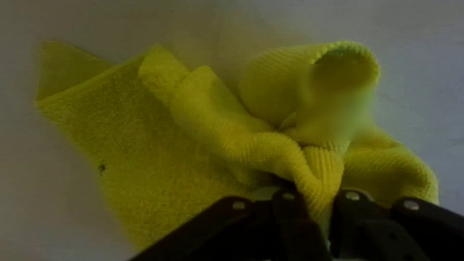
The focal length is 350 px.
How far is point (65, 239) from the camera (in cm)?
29.2
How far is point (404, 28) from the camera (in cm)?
16.6
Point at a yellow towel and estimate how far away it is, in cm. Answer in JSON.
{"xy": [184, 144], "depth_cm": 19.6}
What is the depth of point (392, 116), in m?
0.184
